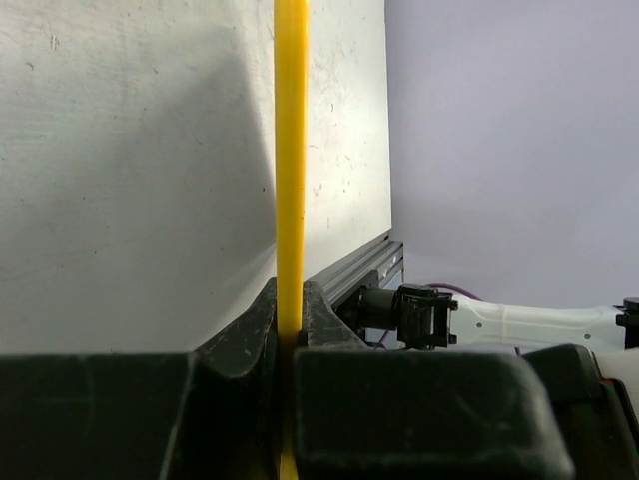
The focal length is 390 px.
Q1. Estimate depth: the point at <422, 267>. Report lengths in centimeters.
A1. approx. 85.1 cm

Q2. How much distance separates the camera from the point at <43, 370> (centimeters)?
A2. approx. 3.4 cm

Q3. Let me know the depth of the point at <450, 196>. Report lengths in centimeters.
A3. approx. 79.4 cm

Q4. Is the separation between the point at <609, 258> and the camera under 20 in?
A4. no

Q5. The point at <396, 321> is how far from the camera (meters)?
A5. approx. 0.567 m

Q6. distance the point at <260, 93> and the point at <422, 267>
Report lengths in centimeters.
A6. approx. 59.4 cm

